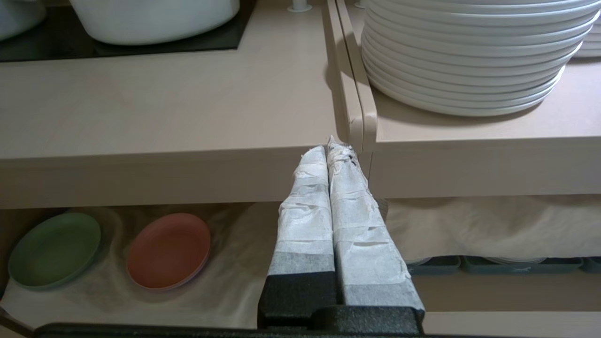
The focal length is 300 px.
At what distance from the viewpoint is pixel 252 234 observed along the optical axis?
2.389 feet

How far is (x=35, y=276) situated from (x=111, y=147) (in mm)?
598

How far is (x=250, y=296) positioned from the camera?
2.105 ft

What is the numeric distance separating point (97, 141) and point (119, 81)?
0.511 feet

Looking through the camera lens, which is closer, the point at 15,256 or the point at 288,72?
the point at 288,72

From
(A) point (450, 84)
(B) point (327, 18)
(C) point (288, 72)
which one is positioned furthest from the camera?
(B) point (327, 18)

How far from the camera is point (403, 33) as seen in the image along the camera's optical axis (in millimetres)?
304

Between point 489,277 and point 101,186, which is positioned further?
point 489,277

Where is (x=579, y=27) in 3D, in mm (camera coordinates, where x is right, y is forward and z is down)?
(254, 275, -131)

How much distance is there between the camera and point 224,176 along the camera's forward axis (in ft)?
1.149

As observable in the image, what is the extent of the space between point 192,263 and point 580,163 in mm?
692

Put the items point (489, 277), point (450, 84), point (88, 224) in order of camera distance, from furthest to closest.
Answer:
1. point (88, 224)
2. point (489, 277)
3. point (450, 84)

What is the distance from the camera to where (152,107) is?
395mm

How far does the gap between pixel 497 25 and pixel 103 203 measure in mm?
484

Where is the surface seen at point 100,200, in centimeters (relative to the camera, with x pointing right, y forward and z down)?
(-26.3, 38.9, 4.0)

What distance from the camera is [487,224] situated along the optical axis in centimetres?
57.6

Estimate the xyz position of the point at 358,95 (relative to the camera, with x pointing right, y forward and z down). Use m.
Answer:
(0.064, 0.340, -0.085)

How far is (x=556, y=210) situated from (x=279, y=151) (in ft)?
1.825

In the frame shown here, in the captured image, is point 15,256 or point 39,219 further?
point 39,219

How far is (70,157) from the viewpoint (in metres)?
0.331

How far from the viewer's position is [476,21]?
10.27 inches

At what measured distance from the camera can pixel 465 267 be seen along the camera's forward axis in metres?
0.691

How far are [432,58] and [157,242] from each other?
704mm
